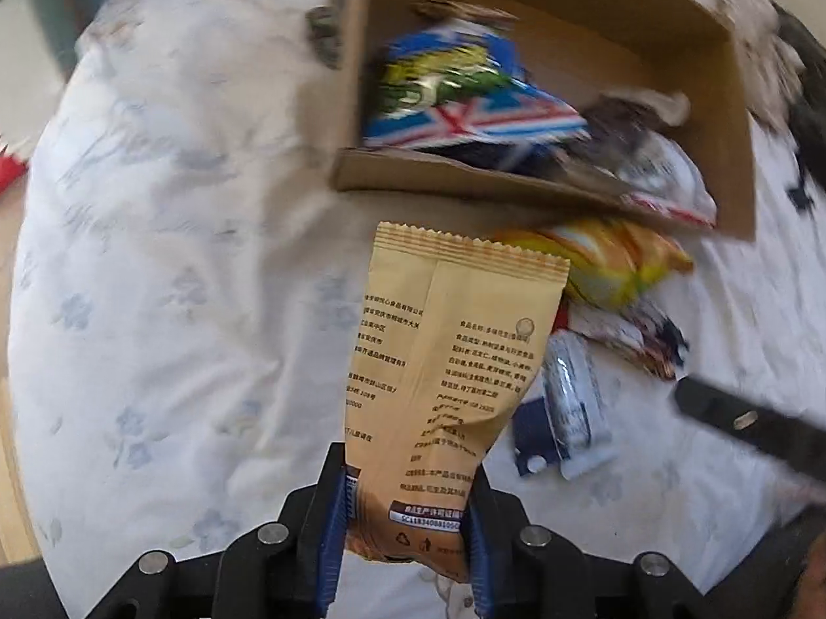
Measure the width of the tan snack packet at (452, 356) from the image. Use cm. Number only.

4.2

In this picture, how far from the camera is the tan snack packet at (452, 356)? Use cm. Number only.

9.5

